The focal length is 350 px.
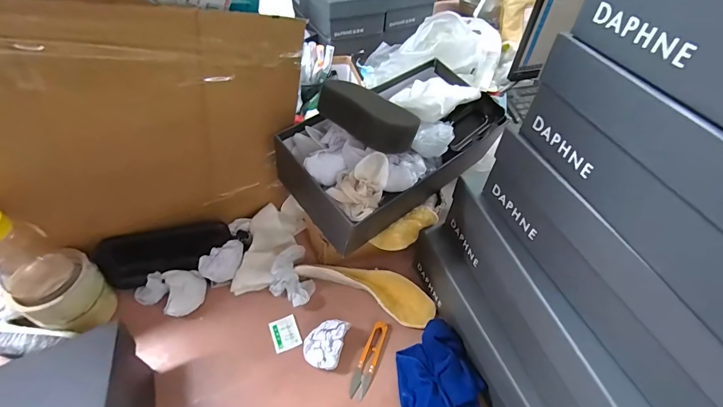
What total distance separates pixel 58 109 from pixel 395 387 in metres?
0.486

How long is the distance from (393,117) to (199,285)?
36.4 centimetres

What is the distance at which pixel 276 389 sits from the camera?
0.435 meters

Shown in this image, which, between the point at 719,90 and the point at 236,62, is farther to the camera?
the point at 236,62

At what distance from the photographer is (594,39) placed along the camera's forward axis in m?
0.247

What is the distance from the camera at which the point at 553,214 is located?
1.079ft

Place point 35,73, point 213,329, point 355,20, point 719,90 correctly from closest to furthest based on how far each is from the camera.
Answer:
1. point 719,90
2. point 35,73
3. point 213,329
4. point 355,20

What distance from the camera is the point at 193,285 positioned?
49.4 cm

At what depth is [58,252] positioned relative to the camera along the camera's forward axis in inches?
17.64

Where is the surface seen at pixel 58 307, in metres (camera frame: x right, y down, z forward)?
(-0.354, 0.121, 0.404)

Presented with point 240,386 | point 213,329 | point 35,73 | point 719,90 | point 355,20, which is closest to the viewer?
point 719,90

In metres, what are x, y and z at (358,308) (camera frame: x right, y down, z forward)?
(-0.005, 0.154, 0.511)

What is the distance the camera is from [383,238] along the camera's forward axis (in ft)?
1.539

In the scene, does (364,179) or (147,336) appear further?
(147,336)

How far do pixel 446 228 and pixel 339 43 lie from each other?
2.054 ft

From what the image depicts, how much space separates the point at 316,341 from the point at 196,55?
1.205 feet

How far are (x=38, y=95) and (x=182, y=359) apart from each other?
13.24 inches

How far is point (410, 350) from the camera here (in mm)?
469

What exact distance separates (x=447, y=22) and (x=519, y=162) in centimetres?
40.0

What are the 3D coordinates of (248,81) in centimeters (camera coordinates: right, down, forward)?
(-12.9, -14.0, 39.5)

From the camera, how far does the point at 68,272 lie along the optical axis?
0.449 meters

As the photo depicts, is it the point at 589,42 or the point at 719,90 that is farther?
the point at 589,42

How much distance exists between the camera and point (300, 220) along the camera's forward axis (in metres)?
0.605
